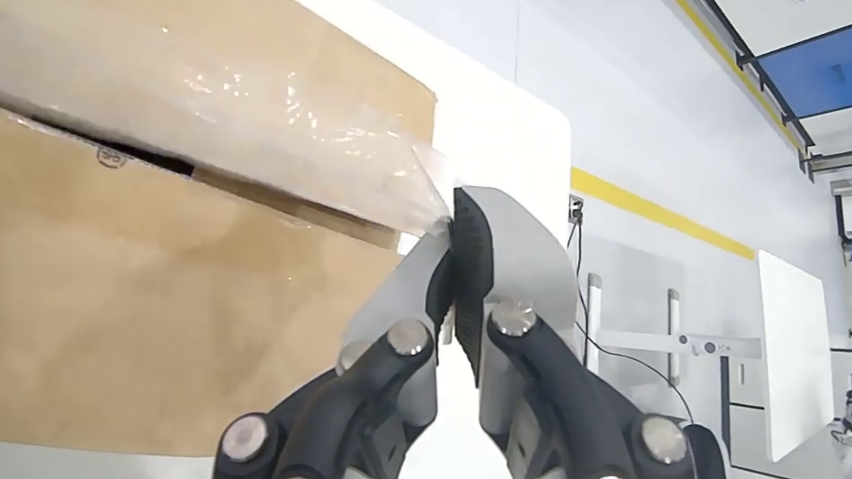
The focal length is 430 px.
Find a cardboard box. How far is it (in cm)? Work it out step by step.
Location: (99, 300)
Endpoints: (55, 445), (157, 168)
Span in pixels = √((157 - 55)² + (445 - 168)²) = 295 px
Real span ≈ 11.0 cm
Distance = focal length · real span / span in pixels = 430 · 11.0 / 295 = 16.0 cm
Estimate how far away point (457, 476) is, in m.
0.478
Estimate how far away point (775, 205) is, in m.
3.694
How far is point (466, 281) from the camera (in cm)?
10.4
